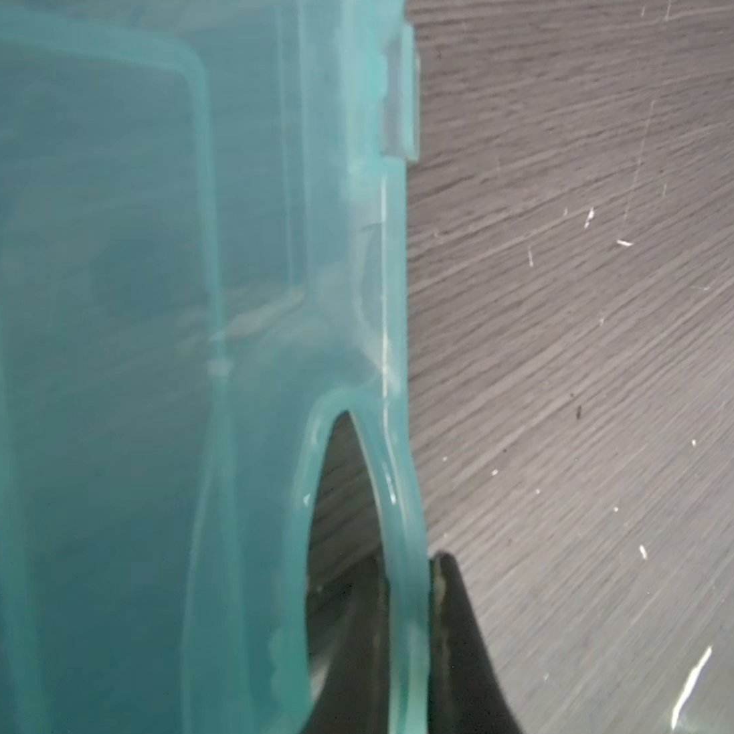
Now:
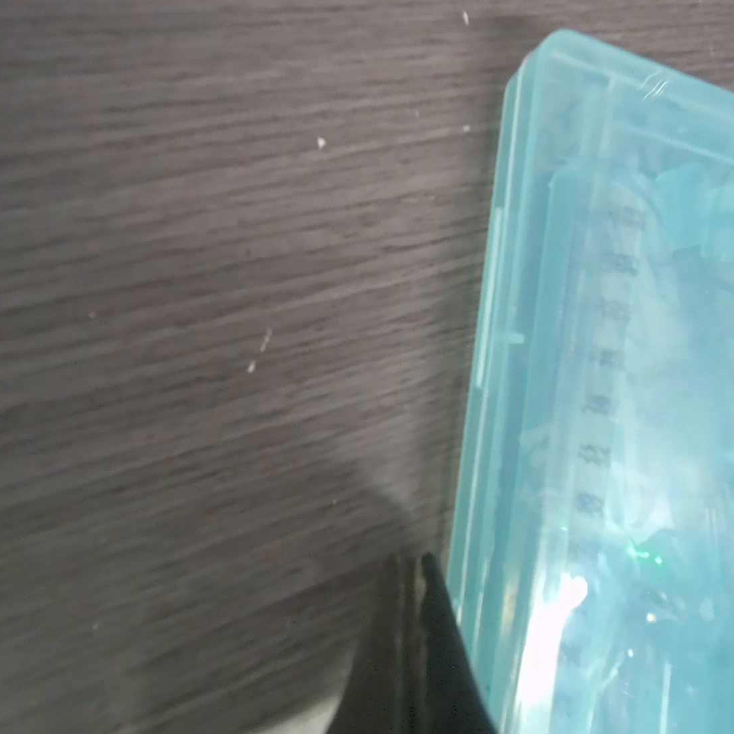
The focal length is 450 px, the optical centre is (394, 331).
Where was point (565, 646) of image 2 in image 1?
out of view
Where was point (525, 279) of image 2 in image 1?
out of view
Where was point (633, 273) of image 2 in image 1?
out of view
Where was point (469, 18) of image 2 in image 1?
out of view
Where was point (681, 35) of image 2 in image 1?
out of view
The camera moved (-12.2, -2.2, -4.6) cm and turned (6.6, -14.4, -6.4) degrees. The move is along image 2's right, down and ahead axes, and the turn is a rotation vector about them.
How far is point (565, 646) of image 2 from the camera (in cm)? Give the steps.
Same point in image 1: out of view, so can't triangulate
Depth by eye ≈ 9.8 cm
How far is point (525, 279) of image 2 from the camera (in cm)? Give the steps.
Same point in image 1: out of view, so can't triangulate
Depth by eye ≈ 9.7 cm
